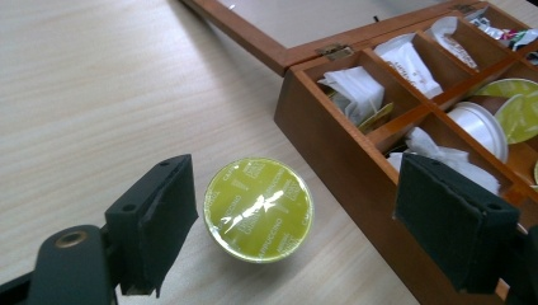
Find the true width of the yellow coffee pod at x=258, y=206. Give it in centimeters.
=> 5.2 cm.
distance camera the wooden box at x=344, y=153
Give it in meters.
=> 0.156 m.
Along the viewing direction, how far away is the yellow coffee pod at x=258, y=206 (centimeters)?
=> 13.2 cm.
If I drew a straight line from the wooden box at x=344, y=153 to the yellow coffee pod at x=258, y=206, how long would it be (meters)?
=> 0.059 m.
